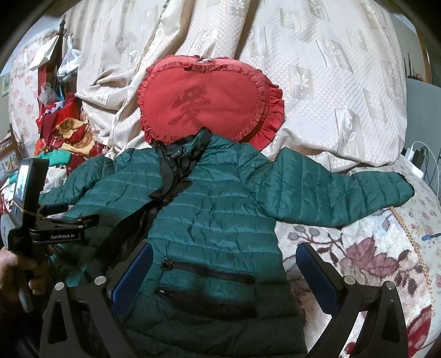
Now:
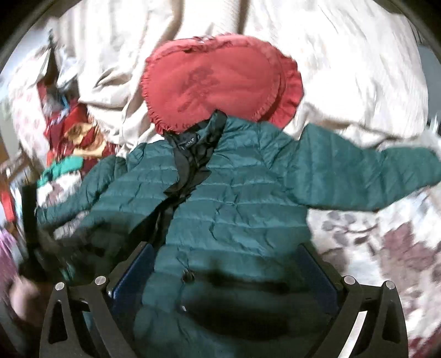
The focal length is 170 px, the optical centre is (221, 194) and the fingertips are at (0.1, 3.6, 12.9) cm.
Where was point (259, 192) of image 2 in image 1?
[233, 203]
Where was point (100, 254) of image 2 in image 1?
[85, 243]
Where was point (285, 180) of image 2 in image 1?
[257, 195]
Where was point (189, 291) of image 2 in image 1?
[167, 277]
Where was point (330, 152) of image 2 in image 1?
[301, 174]
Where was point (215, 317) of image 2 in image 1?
[192, 300]
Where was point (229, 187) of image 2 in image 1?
[207, 197]
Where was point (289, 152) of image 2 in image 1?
[263, 172]
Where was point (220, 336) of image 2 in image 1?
[195, 316]
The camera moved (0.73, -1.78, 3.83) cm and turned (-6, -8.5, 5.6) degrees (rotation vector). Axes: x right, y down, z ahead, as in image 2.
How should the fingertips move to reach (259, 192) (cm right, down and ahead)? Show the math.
Same point in image 1: (233, 203)
Lens distortion: small
With the camera's turn undone = (233, 203) rotated by (6, 8.5, -5.6) degrees = (259, 183)
Disparity in y = 183 − 192 = -9 px, too small to triangulate
Depth ≈ 28.1 cm
Right of the camera = (x − centre x) × depth ÷ focal length = (259 − 221) × 28.1 ÷ 170 = 6.3 cm
Down from the camera = (y − centre y) × depth ÷ focal length = (192 − 194) × 28.1 ÷ 170 = -0.3 cm
From the fingertips = (right, down, depth) − fingertips = (6.3, -0.3, 28.1) − (0.1, 3.6, 12.9) = (6.2, -3.9, 15.2) cm
Would the fingertips close on that exact spot? no
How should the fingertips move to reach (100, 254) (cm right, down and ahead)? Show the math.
Same point in image 1: (85, 243)
Lens distortion: too large to triangulate
Depth ≈ 21.2 cm
Right of the camera ≈ -19.7 cm
Down from the camera ≈ 9.8 cm
From the fingertips = (right, down, depth) − fingertips = (-19.7, 9.8, 21.2) − (0.1, 3.6, 12.9) = (-19.8, 6.2, 8.3) cm
Would the fingertips close on that exact spot? no
